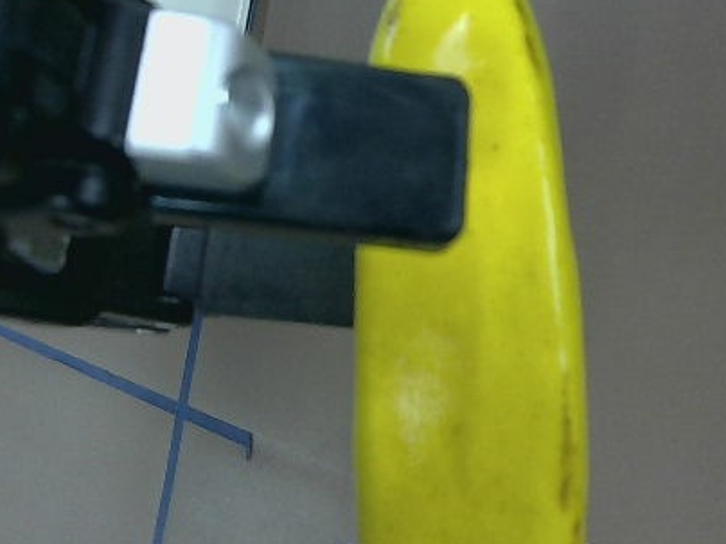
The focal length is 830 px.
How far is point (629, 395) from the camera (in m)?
0.397
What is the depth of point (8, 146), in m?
0.105
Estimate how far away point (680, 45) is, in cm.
40.8
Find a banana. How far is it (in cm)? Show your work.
Location: (471, 467)
Endpoints: (358, 253), (574, 253)
Apparent size = 574 - 358 = 216 px
Actual size ≈ 3.7 cm
Depth = focal length · actual size / apparent size = 830 · 3.7 / 216 = 14.2 cm
